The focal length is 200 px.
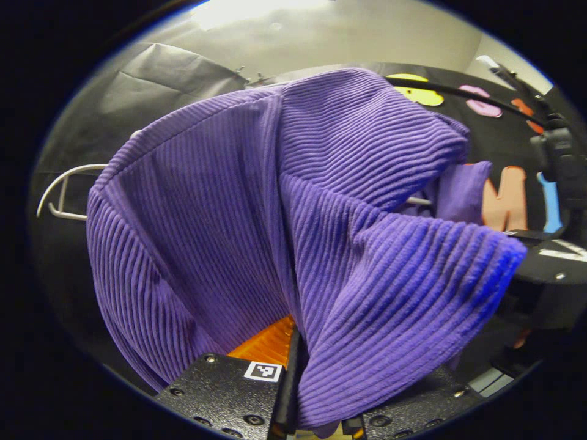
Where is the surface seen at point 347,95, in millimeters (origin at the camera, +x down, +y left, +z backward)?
(-87, -29, -92)

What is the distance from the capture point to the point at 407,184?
0.226ft

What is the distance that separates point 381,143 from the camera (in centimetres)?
7.5

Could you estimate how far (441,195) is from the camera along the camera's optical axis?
0.140 meters

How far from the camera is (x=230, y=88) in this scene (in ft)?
2.067

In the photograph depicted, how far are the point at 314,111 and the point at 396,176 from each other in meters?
0.069

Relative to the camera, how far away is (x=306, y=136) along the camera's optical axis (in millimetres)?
97

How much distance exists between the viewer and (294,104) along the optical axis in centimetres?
10.3

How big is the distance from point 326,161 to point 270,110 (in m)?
0.056

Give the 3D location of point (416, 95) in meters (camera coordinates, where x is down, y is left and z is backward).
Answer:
(-0.498, -0.403, -0.438)

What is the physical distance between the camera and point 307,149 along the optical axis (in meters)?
0.095

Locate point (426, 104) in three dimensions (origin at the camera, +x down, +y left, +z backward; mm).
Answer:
(-448, -424, -426)

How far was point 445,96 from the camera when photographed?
15.61 inches

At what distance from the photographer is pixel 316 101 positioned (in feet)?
0.327
